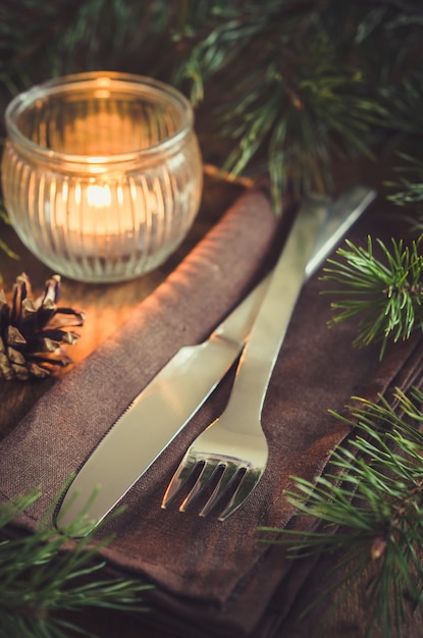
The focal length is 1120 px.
**Tell me the distance between the silver fork at [242, 416] and the fork handle at [274, 317]. Measure in centimetres.**
6.2

**How wide does the silver knife measure in centimetres?**
1.9

**I need the width of the fork handle. Measure in centimetres.**
1.3

**Quick check: how far is the silver knife at [180, 391] from the fork tine at [242, 491] in centimetres?**
5.5

